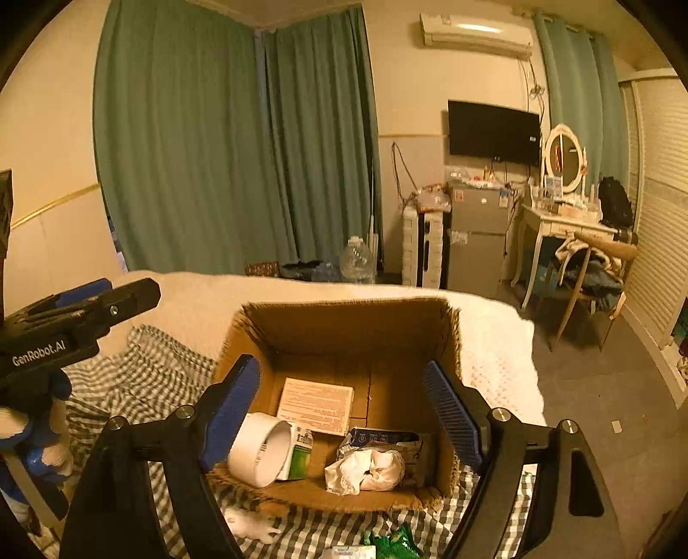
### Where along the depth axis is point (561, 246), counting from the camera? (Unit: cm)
The depth is 116.6 centimetres.

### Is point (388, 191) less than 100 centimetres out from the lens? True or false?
False.

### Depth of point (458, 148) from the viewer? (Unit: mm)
Point (458, 148) sits about 1550 millimetres away.

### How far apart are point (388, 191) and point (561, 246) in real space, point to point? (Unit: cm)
Best guess: 131.3 centimetres.

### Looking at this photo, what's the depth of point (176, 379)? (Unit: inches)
Point (176, 379) sits about 16.7 inches away.

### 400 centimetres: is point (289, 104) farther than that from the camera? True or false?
False.

